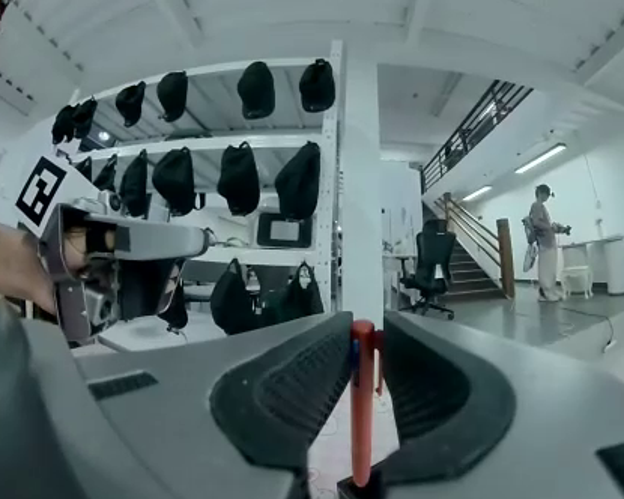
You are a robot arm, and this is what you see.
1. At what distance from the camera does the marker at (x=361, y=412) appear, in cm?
12 cm
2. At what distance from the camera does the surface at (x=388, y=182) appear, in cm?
356 cm
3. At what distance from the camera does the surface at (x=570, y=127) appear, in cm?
176 cm
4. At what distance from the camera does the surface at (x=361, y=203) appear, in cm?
117 cm
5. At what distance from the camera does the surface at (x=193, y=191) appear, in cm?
85 cm
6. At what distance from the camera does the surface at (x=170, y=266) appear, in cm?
22 cm
